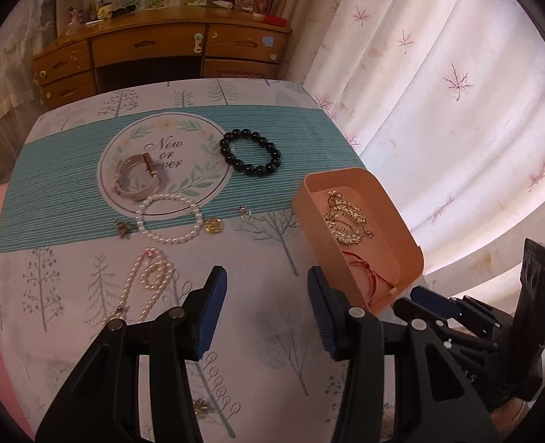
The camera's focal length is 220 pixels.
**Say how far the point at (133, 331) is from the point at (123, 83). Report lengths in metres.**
1.039 meters.

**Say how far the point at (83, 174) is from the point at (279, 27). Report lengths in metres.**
0.873 meters.

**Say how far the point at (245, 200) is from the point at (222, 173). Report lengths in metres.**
0.050 meters.

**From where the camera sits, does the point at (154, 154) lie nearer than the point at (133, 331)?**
No.

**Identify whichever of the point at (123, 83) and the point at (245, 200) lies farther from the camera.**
The point at (123, 83).

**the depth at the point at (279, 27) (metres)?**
0.612 meters.

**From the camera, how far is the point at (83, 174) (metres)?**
0.213 meters.

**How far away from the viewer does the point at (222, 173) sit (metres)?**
0.277 meters.

